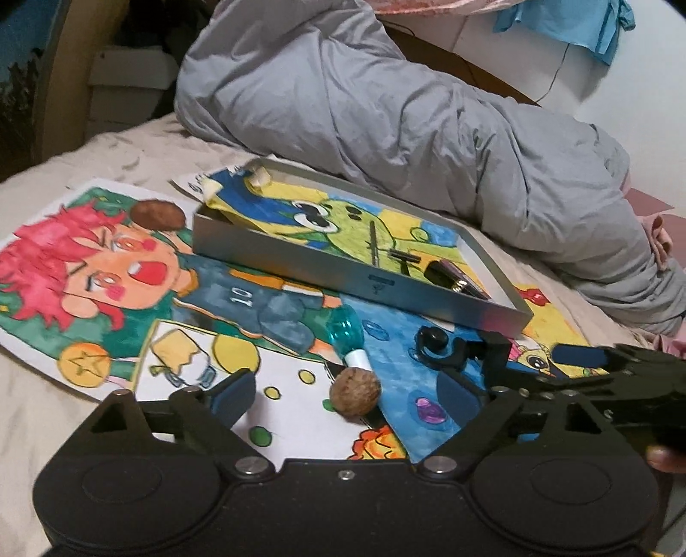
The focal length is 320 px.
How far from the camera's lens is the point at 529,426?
0.079 m

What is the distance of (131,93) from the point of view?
0.688 m

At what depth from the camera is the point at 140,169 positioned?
35.1cm

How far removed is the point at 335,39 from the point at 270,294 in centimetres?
81.9

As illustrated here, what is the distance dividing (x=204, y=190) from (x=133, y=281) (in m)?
0.091

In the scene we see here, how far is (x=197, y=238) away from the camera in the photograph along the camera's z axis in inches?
9.70

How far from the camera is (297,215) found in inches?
15.21

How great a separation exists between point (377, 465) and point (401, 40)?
1.418 meters

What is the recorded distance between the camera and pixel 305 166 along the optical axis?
561mm

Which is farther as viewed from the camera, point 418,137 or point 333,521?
point 418,137

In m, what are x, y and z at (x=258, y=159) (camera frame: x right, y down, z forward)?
(-0.129, -0.198, 0.426)

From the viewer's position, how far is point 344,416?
0.584ft

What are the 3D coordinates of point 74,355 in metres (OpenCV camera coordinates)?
(-0.150, 0.033, 0.126)

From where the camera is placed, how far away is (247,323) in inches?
8.47

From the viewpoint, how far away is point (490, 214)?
2.023 ft

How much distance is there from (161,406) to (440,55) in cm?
145.0

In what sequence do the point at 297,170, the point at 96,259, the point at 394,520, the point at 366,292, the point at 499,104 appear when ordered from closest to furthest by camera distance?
the point at 394,520, the point at 96,259, the point at 366,292, the point at 297,170, the point at 499,104

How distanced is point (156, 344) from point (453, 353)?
22.1cm

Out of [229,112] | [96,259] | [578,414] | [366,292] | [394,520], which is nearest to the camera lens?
[394,520]

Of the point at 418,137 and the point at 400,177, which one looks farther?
the point at 400,177

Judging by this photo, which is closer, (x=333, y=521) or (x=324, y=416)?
(x=333, y=521)

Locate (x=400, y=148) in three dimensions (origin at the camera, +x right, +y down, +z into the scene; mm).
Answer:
(107, -293, 587)

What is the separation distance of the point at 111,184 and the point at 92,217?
0.282 feet
